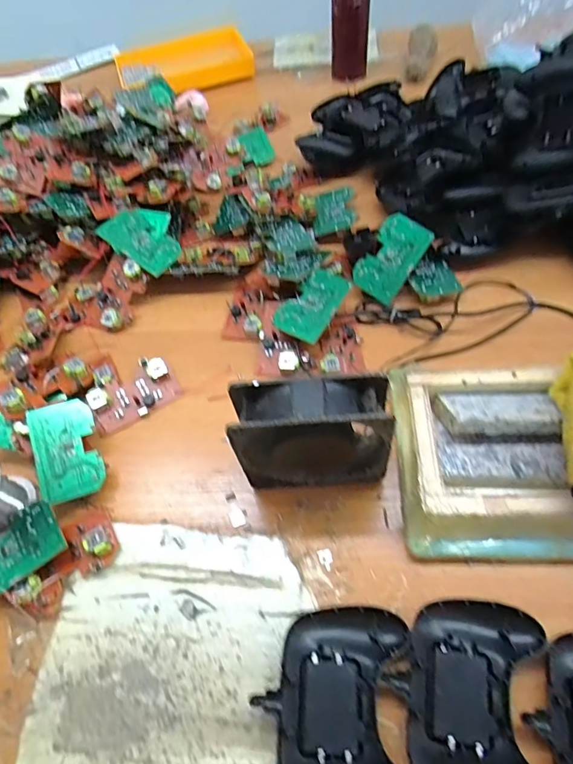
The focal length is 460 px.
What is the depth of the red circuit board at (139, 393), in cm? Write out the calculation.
Opposite edges: (88, 404), (171, 369)
True size ≈ 9.4 cm
Size in pixels = √((171 - 88)² + (404 - 369)²) = 90 px
Distance = focal length × true size / size in pixels = 460 × 9.4 / 90 = 48.0 cm
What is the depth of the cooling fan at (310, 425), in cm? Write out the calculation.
Opposite edges: (226, 435), (394, 427)
True size ≈ 13.8 cm
Size in pixels = √((394 - 226)² + (435 - 427)²) = 168 px
Distance = focal length × true size / size in pixels = 460 × 13.8 / 168 = 37.8 cm
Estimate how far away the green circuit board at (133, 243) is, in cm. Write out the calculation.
Opposite edges: (119, 212), (174, 263)
True size ≈ 9.2 cm
Size in pixels = √((174 - 119)² + (263 - 212)²) = 75 px
Distance = focal length × true size / size in pixels = 460 × 9.2 / 75 = 56.4 cm
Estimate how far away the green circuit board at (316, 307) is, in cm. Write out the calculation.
Opposite edges: (331, 270), (290, 337)
True size ≈ 8.5 cm
Size in pixels = √((331 - 290)² + (337 - 270)²) = 79 px
Distance = focal length × true size / size in pixels = 460 × 8.5 / 79 = 49.5 cm
